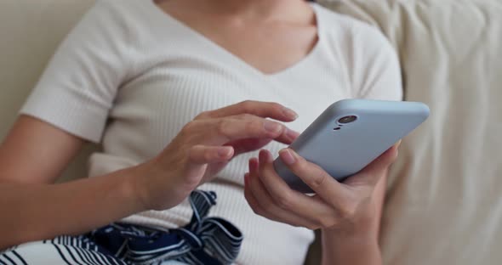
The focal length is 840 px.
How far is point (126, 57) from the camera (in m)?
1.01
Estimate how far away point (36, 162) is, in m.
0.96
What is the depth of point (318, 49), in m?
1.06
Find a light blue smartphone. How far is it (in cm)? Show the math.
Pixel: (352, 137)
Edges: (276, 171), (425, 104)
Size in pixels = √((425 − 276)² + (171 − 104)²) = 163 px
True size ≈ 14.3 cm
Distance = focal length × true size ÷ size in pixels = 840 × 14.3 ÷ 163 = 73.7 cm
